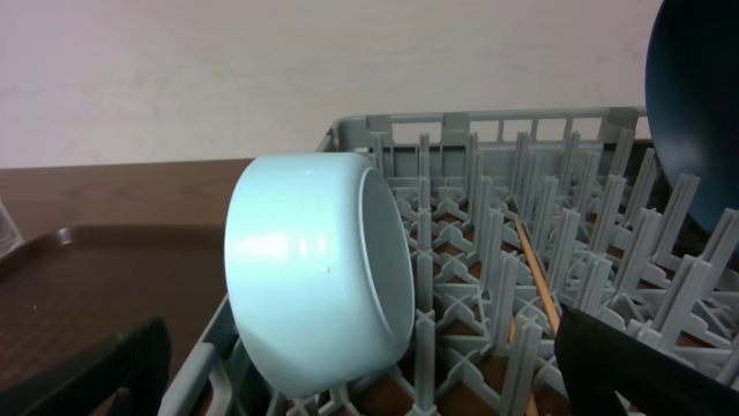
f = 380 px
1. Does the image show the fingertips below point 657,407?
No.
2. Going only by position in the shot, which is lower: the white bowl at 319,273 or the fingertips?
The fingertips.
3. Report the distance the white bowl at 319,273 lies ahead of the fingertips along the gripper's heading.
4.0 centimetres.
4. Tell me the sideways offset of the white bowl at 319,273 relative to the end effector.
1.7 centimetres to the left.
